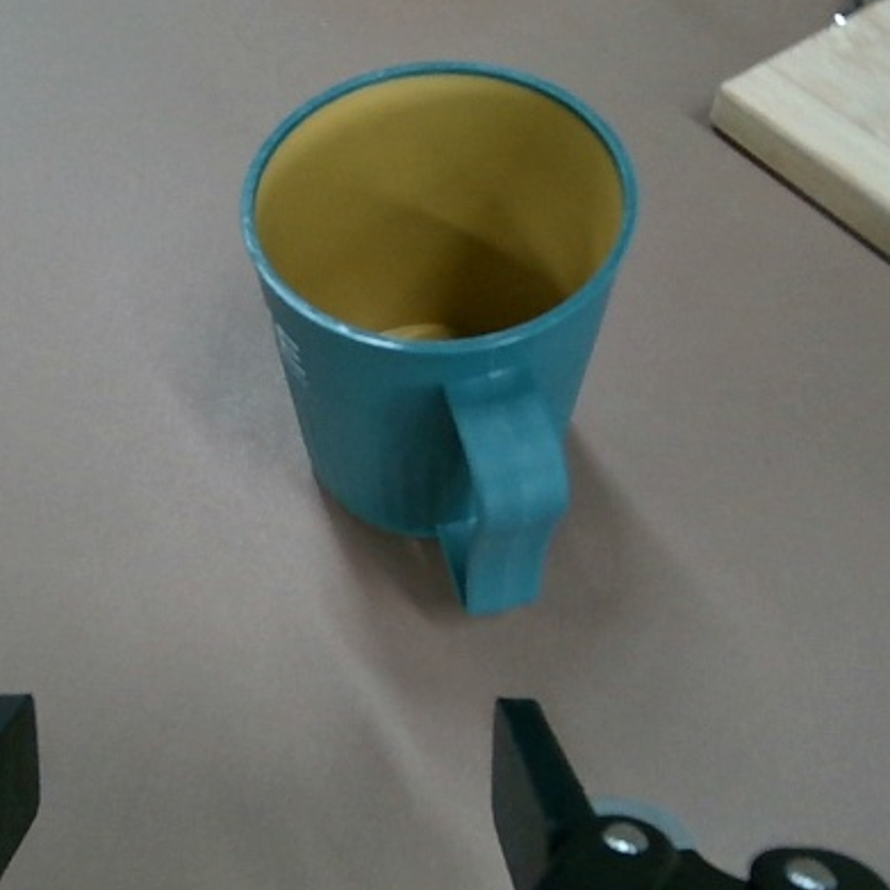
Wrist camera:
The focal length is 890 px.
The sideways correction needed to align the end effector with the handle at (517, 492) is 4.8 centimetres right.
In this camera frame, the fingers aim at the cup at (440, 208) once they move up.
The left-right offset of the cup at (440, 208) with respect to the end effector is 4.4 centimetres right.
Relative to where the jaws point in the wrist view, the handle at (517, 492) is 4.9 centimetres up.
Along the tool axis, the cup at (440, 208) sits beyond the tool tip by 8.9 centimetres.
